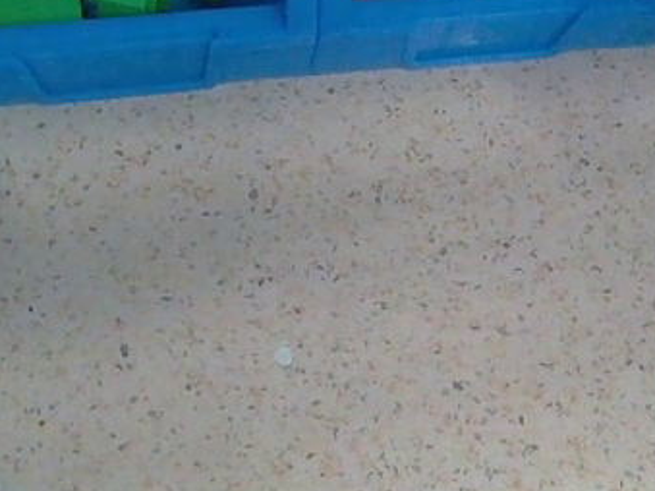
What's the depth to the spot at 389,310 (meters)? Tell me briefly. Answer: Close to 0.317 metres.
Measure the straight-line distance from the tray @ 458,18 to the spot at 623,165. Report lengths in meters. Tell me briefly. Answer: 0.114 metres or so.
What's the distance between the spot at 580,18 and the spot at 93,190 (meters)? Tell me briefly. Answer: approx 0.216 metres
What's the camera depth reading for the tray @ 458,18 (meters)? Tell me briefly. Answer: I'd say 0.301 metres.
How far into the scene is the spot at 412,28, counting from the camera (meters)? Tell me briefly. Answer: About 0.300 metres.
